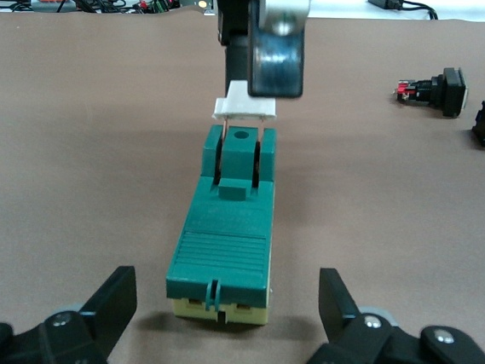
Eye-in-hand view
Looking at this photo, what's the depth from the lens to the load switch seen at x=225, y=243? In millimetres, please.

About 152 mm from the camera.

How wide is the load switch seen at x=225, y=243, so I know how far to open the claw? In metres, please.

It's about 0.043 m across.

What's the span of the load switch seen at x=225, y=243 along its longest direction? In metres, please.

I make the load switch seen at x=225, y=243 about 0.107 m.

